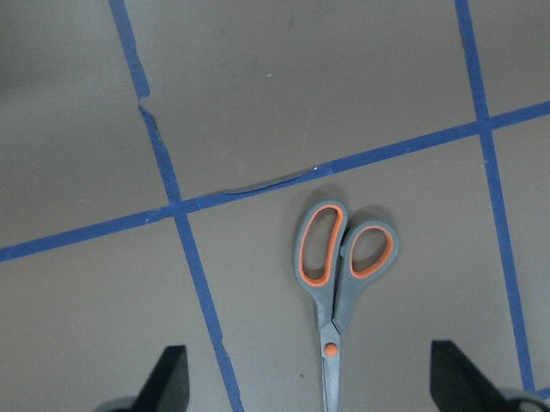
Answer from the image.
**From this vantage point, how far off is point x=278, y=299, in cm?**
around 31.3 centimetres

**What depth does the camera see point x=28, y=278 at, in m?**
around 0.298 metres

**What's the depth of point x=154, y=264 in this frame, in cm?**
around 30.3 centimetres

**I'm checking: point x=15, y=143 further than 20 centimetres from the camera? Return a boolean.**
true

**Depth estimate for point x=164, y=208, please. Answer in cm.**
around 29.7 centimetres

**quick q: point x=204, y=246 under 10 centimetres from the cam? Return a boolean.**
false

